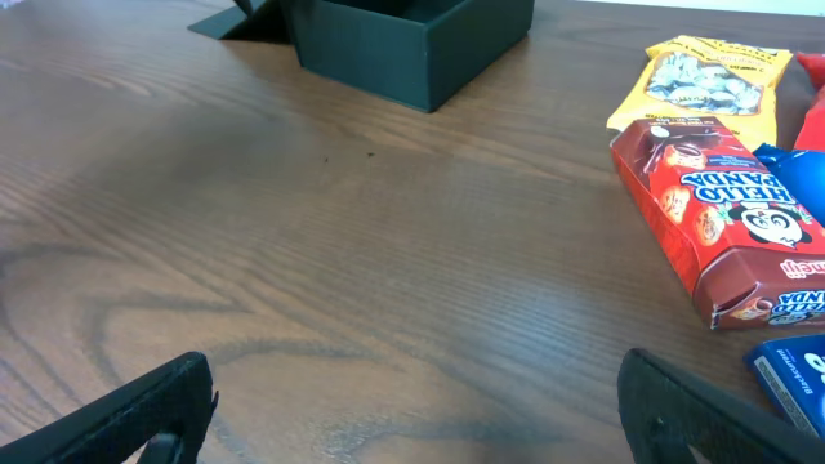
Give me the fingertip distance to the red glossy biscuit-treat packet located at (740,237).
about 20.5 cm
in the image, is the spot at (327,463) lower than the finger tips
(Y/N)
Y
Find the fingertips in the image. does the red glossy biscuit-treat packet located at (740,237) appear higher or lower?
higher
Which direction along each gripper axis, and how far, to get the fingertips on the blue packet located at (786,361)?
right by 17.2 cm, down by 6.2 cm and forward by 7.7 cm
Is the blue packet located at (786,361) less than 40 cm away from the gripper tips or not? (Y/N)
Y
